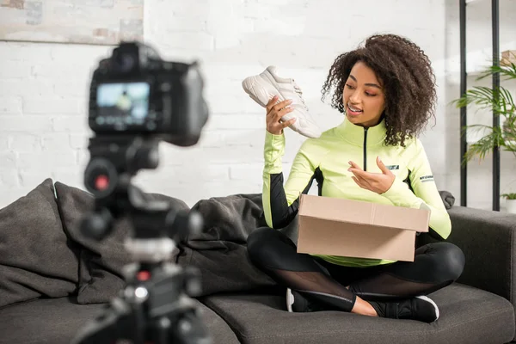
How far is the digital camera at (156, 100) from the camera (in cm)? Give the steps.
Edge pixels: (89, 105), (207, 106)
True span ≈ 16.0 cm
Span in the image = sqrt((207 - 89)^2 + (106 - 105)^2) = 118 px
Focal length ≈ 580 px
Distance = focal length * true span / span in the image = 580 * 16.0 / 118 = 78.6 cm
